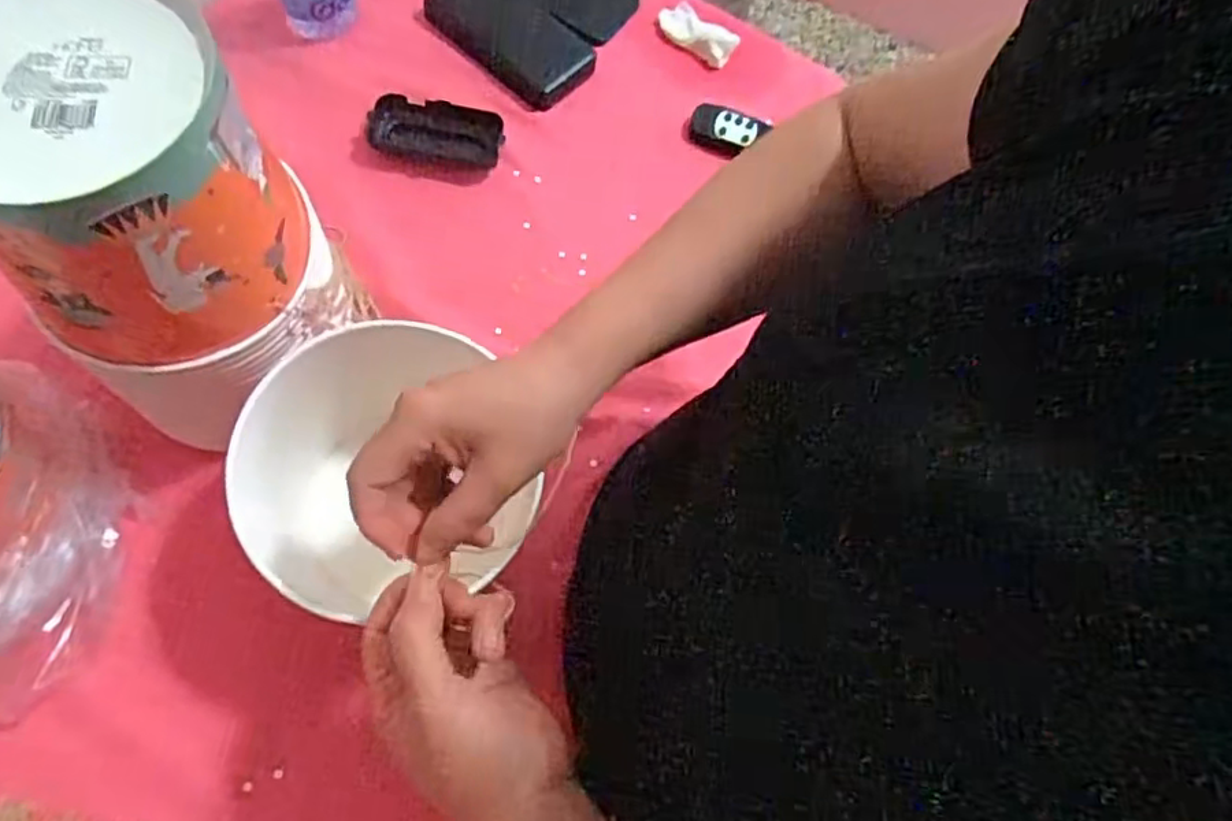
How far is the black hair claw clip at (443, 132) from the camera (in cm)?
65.6
